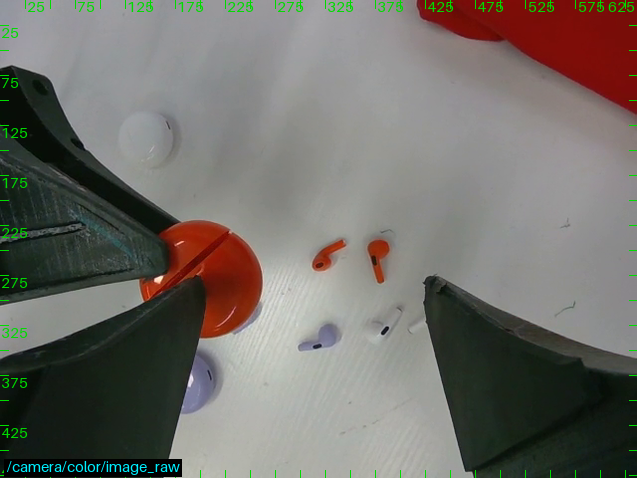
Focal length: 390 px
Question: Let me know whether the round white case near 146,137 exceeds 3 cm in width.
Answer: yep

